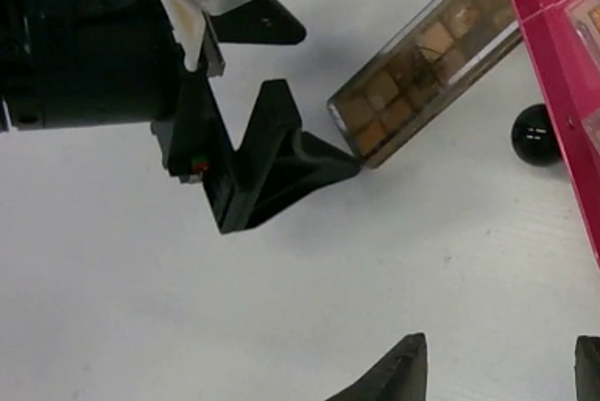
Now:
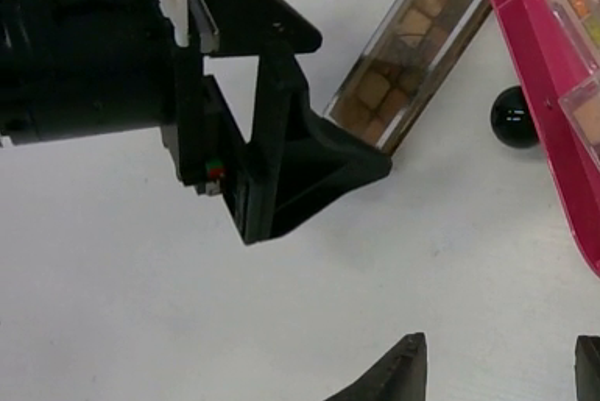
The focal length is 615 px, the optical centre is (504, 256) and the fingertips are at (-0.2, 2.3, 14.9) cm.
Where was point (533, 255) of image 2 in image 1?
[548, 267]
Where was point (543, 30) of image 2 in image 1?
[565, 48]
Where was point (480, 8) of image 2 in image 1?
[510, 39]
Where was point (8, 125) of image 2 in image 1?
[21, 119]
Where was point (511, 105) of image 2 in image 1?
[533, 123]
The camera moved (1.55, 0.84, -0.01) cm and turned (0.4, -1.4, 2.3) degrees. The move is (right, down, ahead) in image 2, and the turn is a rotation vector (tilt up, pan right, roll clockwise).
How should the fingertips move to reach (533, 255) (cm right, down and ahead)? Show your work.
Same point in image 1: (548, 267)
Lens distortion: small
Without the rotation = (548, 267) rotated by (-0.4, 1.4, -2.3) degrees = (564, 269)
Shift in x = 564 - 533 = 31 px
Pixels from centre = 564 - 504 = 60 px
Depth = (focal length * move right - pixels from centre * move ahead) / shift = (615 * 1.55 - 60 * (-0.01)) / 31 = (953.25 - (-0.6)) / 31 = 953.85 / 31 = 30.8 cm
Right of the camera = (x - centre x) * depth / focal length = (533 - 504) * 30.8 / 615 = 1.5 cm
Down from the camera = (y - centre y) * depth / focal length = (255 - 256) * 30.8 / 615 = -0.1 cm
From the fingertips = (right, down, depth) - fingertips = (1.5, -0.1, 30.8) - (-0.2, 2.3, 14.9) = (1.7, -2.4, 15.9) cm
If I closed now, would that point be between the fingertips? no
